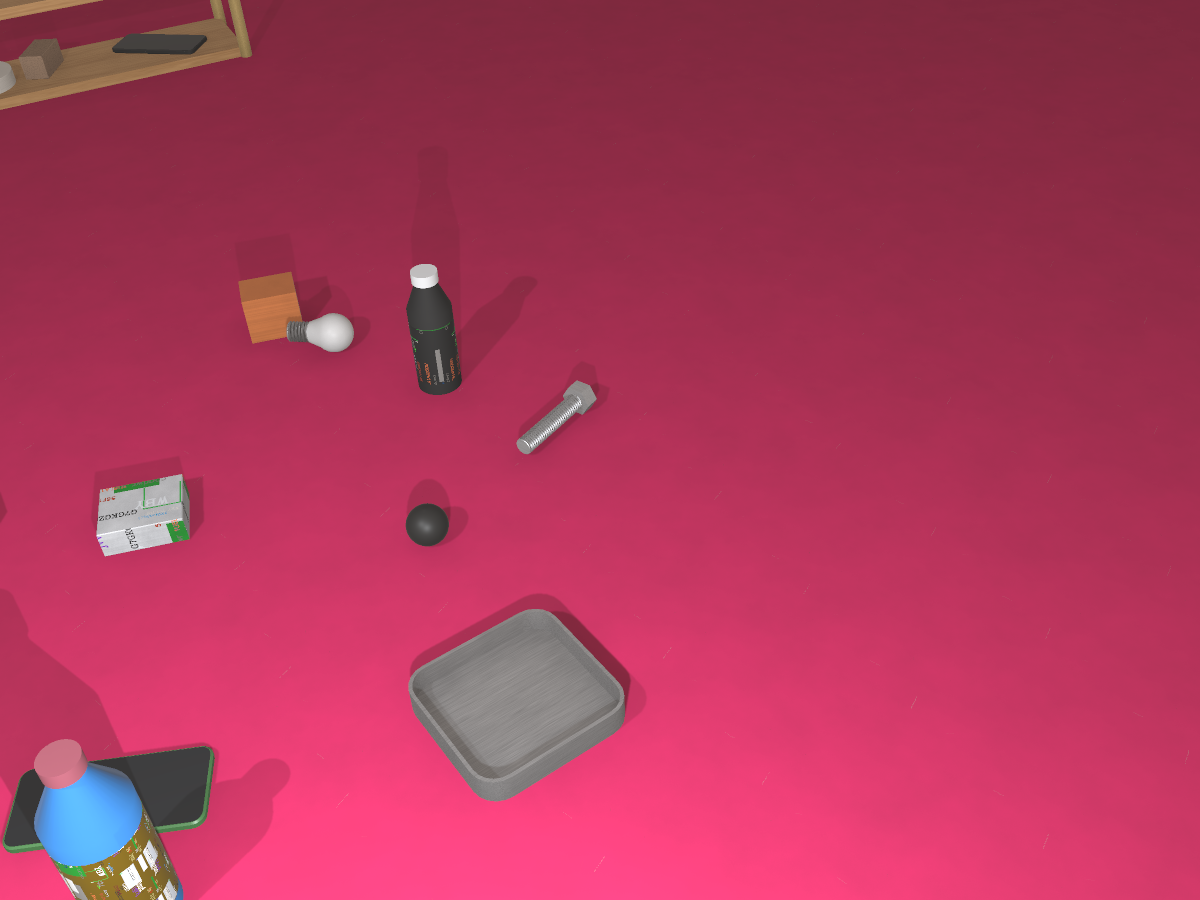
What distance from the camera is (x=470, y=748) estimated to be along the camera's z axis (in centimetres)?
100.4

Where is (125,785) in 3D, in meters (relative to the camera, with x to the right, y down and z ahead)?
(-0.329, 0.233, 0.828)

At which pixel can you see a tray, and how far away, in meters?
(516,703), 1.038 meters

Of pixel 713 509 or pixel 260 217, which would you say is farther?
pixel 260 217

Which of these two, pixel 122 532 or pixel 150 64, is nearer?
pixel 122 532

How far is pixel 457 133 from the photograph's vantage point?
1.92 m

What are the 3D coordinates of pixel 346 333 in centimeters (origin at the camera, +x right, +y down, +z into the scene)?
(-30.6, -14.0, 143.9)

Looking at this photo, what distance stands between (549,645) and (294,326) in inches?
23.04

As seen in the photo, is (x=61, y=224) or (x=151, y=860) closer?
(x=151, y=860)

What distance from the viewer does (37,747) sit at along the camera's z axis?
1024 mm

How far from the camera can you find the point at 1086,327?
1.45 meters

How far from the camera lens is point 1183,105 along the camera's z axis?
1908 millimetres

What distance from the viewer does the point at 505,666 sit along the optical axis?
1.07 m

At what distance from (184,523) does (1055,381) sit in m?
0.97

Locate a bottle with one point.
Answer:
[99,830]

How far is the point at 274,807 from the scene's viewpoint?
38.18 inches

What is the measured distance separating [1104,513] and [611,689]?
21.35 inches

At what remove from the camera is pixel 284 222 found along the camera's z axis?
5.636 feet

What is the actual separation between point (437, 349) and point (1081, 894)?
2.750 ft
